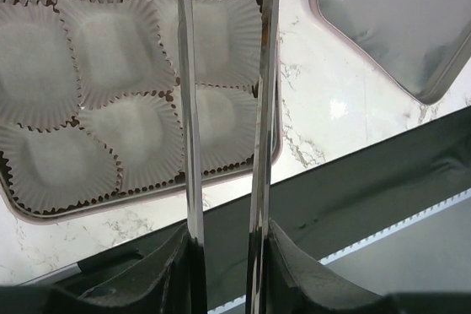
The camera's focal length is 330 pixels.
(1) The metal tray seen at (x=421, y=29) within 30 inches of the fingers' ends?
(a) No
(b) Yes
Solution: (b)
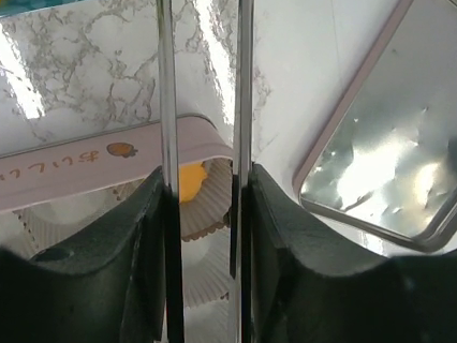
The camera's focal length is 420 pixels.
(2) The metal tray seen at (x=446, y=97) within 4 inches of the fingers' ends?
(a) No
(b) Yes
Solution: (a)
